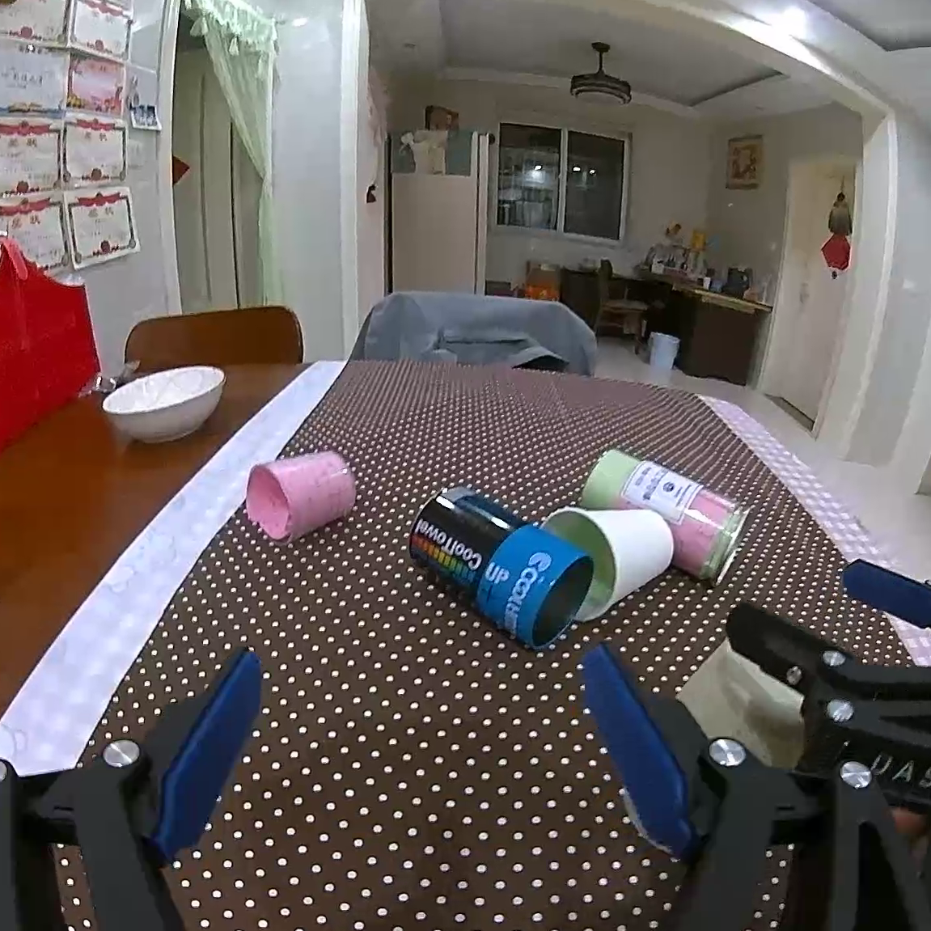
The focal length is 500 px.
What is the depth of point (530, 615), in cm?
27.0
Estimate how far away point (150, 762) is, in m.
0.069
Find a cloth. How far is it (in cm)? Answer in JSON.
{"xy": [427, 327], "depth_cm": 99.2}
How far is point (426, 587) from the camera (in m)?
0.349
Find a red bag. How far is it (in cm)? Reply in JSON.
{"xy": [23, 353], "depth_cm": 58.0}
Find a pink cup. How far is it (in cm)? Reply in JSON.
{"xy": [293, 495], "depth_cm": 35.9}
